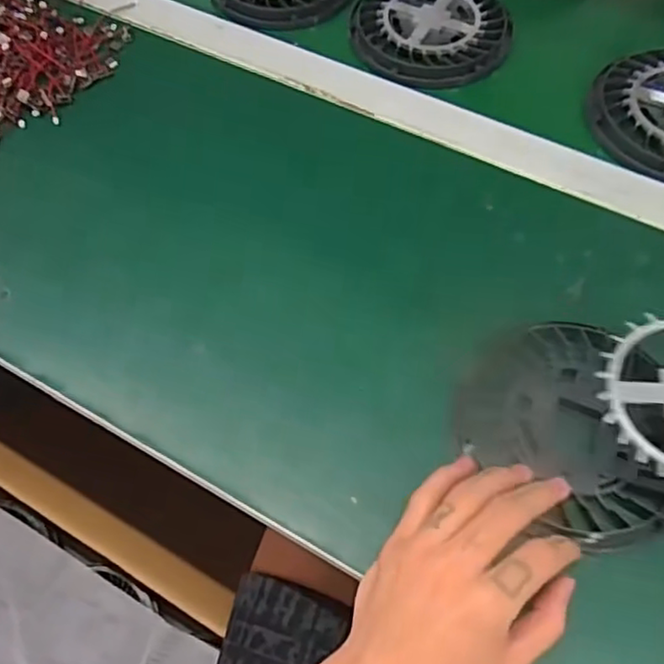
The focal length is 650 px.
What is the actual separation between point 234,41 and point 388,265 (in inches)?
9.99

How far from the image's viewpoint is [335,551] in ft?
1.181

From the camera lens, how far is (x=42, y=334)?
1.338 feet

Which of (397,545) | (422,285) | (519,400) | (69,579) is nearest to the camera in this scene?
(397,545)

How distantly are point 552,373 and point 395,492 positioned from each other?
117 millimetres

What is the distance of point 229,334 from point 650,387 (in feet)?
0.797

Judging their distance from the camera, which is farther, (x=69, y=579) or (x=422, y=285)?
(x=69, y=579)

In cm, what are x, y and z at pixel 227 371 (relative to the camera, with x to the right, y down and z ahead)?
(-6.6, 2.5, 40.4)

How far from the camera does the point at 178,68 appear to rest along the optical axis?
0.536 metres

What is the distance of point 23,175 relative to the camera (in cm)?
48.4

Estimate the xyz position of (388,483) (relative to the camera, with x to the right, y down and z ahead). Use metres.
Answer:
(0.032, 0.086, 0.374)

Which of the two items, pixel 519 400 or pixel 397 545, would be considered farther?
pixel 519 400

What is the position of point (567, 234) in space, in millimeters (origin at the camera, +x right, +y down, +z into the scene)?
(160, -67, 448)

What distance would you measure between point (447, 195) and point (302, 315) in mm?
144

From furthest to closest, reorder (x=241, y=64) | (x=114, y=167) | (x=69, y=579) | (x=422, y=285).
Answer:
(x=69, y=579)
(x=241, y=64)
(x=114, y=167)
(x=422, y=285)

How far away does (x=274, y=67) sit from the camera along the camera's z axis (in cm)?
53.3

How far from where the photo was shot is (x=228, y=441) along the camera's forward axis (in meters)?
0.383

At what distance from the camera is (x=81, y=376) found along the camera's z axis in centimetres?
39.9

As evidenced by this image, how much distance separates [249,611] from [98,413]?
0.649 ft

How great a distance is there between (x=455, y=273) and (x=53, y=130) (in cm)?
33.4

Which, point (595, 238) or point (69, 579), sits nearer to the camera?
point (595, 238)

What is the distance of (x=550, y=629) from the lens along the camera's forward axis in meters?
0.321

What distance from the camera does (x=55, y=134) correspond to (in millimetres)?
504
